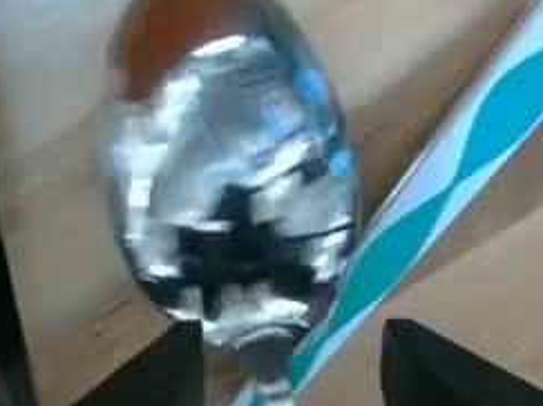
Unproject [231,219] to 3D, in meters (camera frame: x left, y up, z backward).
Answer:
(0.006, -0.003, -0.110)

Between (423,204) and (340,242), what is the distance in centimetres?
1.9

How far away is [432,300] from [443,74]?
0.043m

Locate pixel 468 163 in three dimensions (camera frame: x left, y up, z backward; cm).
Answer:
(-3.3, 0.7, -12.5)

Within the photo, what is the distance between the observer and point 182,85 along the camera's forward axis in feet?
0.350

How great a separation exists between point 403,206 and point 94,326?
0.196ft

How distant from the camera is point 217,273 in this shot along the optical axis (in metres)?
0.112

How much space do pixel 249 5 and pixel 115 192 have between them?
3.5 cm

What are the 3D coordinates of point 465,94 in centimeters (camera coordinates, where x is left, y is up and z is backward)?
(-3.4, 1.9, -13.0)

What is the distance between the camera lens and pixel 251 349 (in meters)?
0.117

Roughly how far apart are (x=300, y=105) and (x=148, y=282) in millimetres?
36

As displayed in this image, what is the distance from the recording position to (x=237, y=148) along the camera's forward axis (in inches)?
4.27

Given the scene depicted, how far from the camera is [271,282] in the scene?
0.114 metres

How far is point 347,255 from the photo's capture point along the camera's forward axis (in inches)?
4.65

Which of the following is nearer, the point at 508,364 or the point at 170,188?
the point at 170,188

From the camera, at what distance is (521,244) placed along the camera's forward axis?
0.145m

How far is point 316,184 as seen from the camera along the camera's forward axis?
0.112m

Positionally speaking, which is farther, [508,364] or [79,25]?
[508,364]

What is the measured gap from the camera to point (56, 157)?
0.412 ft

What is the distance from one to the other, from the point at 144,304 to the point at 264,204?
0.037m
